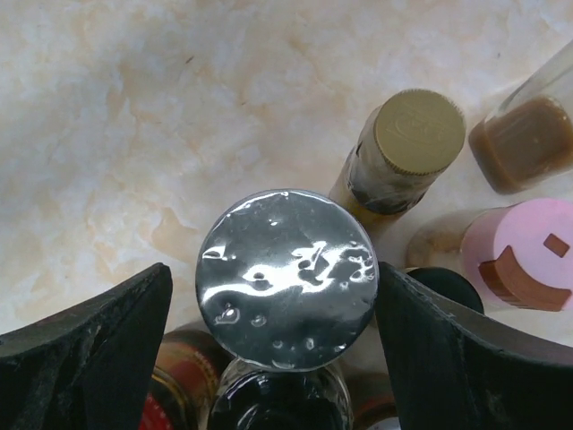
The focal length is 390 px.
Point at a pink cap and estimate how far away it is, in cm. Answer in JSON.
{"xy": [535, 248], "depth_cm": 15.6}
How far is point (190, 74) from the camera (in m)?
0.293
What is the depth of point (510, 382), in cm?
6.2
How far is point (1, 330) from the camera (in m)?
0.274
